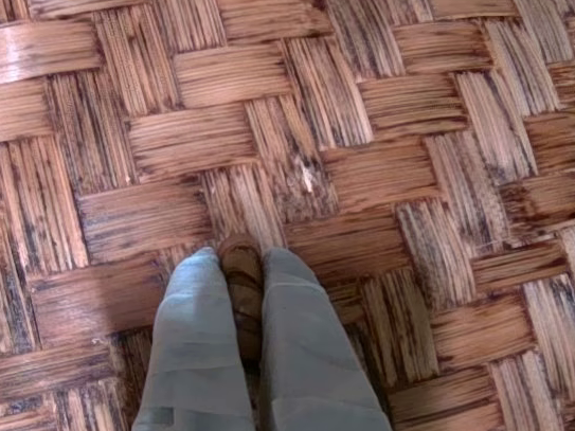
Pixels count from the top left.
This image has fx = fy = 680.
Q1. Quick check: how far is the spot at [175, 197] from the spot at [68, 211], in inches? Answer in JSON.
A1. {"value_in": 0.9}

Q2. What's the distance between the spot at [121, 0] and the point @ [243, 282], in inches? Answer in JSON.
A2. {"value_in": 2.5}

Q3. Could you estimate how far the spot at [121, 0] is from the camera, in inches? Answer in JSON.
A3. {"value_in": 5.6}

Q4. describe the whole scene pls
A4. The camera looks down at a glossy brown surface with a woven, basket-like pattern of wide streaky strips. Two pale grey wrapped gripper fingers come in from the bottom edge, with something brown between them. There's a small whitish worn spot on the surface just beyond the fingertips.

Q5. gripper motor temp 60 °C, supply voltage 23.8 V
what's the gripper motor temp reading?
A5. The gripper motor temp reads 60 °C.

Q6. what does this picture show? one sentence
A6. It shows a gripper with two pale wrapped fingers over a shiny brown surface with a woven strip pattern.

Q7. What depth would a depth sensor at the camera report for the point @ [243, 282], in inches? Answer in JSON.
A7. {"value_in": 5.2}

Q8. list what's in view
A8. Two pale grey wrapped gripper fingers, something brown between them, and a brown woven-look surface with a small whitish mark.

